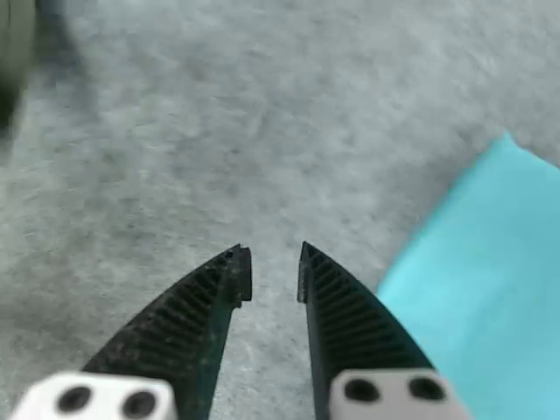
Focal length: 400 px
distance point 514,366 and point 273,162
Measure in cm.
17.7 cm
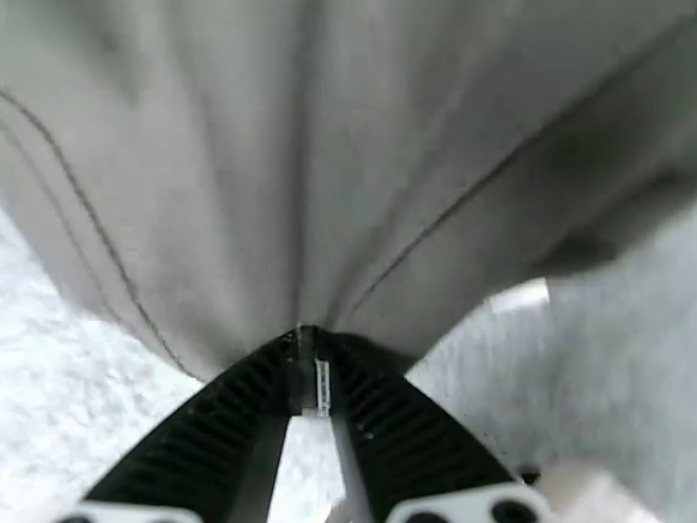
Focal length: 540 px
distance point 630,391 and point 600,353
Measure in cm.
1.7 cm
